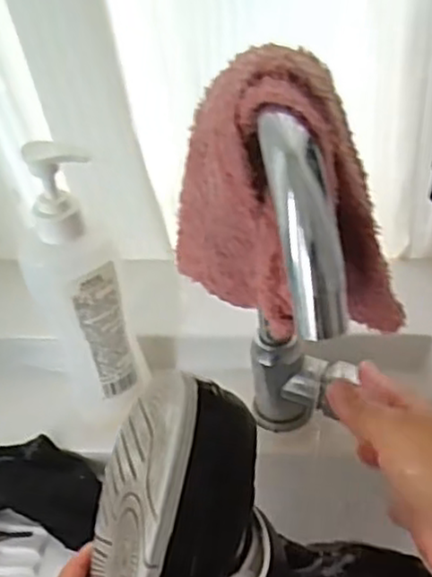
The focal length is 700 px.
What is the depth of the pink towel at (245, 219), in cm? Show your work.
Edge pixels: (219, 73), (292, 335)
Real span ≈ 13.7 cm
Span in pixels = √((292 − 219)² + (335 − 73)²) = 272 px
Distance from the camera = focal length × real span / span in pixels = 700 × 13.7 / 272 = 35.3 cm
